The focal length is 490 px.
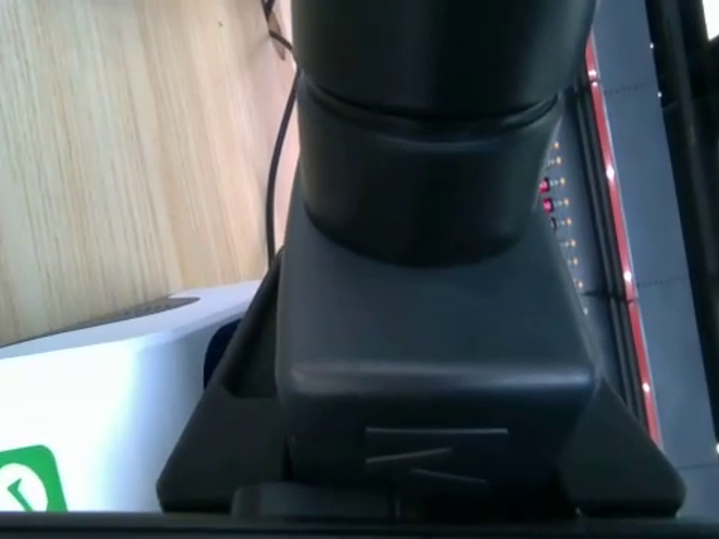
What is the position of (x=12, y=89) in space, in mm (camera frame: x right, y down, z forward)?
(-97, -50, 135)

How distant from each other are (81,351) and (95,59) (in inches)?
5.29

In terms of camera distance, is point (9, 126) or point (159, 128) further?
point (159, 128)

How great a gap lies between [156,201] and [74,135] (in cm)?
4.4

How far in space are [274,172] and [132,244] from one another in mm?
173

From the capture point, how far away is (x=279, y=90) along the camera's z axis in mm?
398

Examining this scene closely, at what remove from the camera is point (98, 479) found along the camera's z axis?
8.5cm

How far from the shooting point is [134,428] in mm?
87

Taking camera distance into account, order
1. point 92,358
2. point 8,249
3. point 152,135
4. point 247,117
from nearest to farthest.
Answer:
point 92,358, point 8,249, point 152,135, point 247,117

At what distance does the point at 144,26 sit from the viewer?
210mm

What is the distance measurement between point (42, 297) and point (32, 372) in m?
0.060

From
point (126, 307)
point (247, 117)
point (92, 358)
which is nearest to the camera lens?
point (92, 358)

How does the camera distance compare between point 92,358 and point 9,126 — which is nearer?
point 92,358

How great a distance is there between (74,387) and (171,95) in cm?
17.5

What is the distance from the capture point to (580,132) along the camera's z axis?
1849 mm

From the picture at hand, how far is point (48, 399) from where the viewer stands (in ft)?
0.274

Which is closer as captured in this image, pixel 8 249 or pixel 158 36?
pixel 8 249

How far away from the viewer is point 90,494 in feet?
0.282

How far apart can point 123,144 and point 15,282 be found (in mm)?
73

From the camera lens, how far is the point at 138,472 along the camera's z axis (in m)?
0.087

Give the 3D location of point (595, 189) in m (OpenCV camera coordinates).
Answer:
(0.882, -0.300, 1.829)

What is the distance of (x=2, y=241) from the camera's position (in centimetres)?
12.3

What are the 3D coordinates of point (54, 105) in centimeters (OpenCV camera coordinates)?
(-9.4, -5.1, 14.9)
